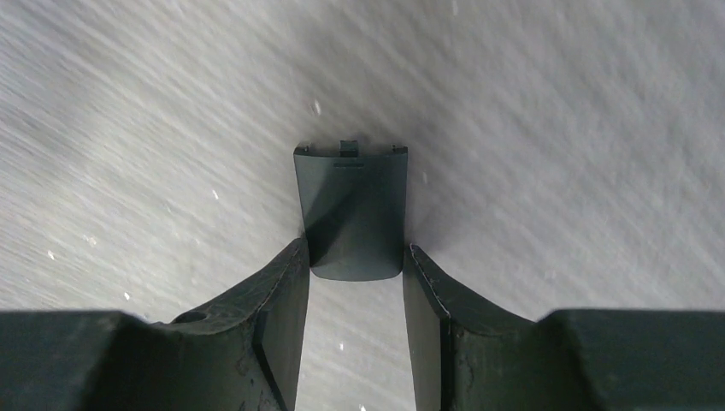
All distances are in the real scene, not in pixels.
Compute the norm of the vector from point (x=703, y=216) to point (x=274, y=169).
16.1 cm
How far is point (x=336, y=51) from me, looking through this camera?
11.0 cm
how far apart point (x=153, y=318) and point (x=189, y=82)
12.3 cm
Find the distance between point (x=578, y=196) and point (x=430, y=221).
5.4 cm
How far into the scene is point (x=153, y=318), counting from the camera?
17.9 cm
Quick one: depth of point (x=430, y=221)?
14.3 cm
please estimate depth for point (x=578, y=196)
13.5 cm
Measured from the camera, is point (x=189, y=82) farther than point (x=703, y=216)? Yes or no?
no
